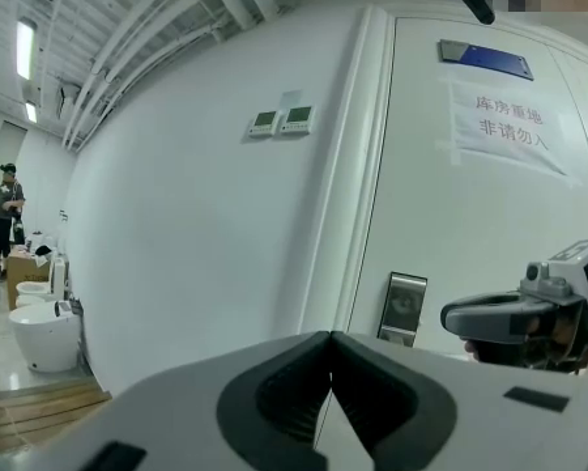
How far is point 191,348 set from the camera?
1.691 ft

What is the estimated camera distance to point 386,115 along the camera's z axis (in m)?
0.40

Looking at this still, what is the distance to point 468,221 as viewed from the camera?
291 mm

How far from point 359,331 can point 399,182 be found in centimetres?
31.2

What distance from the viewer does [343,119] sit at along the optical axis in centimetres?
41.5

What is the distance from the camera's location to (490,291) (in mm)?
249

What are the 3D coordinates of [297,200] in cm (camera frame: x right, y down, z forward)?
(0.7, -7.9, 44.7)

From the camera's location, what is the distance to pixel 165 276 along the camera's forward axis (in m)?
0.62

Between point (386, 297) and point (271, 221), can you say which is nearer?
point (386, 297)

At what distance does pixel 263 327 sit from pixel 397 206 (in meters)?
0.39

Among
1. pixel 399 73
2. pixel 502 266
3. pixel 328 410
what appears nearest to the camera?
pixel 502 266

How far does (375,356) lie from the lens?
73 mm

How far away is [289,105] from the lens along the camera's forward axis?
52.6 centimetres

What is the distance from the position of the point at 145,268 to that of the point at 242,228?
50.9cm

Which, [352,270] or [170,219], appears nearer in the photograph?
[352,270]

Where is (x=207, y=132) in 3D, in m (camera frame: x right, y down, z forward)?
(-0.336, -0.384, 0.683)

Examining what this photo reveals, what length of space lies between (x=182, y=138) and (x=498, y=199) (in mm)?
1082

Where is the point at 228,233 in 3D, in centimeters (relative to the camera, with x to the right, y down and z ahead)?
(-17.7, -0.5, 52.4)

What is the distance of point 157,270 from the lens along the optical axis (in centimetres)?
64.9

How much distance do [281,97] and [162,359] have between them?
95.4 cm

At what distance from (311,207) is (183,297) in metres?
0.47

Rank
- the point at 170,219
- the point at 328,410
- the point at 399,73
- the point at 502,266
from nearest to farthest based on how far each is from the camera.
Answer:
the point at 502,266
the point at 328,410
the point at 399,73
the point at 170,219

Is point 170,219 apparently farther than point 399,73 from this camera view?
Yes
